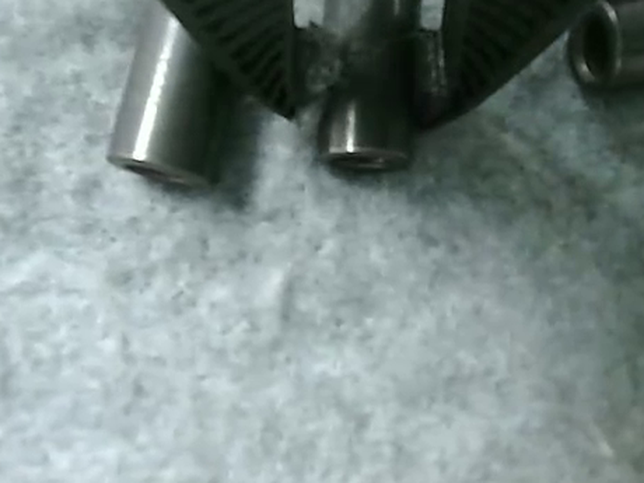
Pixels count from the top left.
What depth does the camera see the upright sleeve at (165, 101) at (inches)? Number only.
3.9
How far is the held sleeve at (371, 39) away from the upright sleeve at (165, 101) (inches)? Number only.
1.4
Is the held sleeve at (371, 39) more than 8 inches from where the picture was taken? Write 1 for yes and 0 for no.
0
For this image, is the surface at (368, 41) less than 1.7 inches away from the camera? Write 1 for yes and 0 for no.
0
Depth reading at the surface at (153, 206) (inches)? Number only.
4.4
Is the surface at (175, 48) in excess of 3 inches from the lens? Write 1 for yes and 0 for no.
1
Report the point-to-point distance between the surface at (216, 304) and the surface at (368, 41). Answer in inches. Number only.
2.0
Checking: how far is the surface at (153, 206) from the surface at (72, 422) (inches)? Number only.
1.5
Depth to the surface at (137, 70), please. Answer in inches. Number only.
4.0
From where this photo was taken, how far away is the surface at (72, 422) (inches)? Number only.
4.2
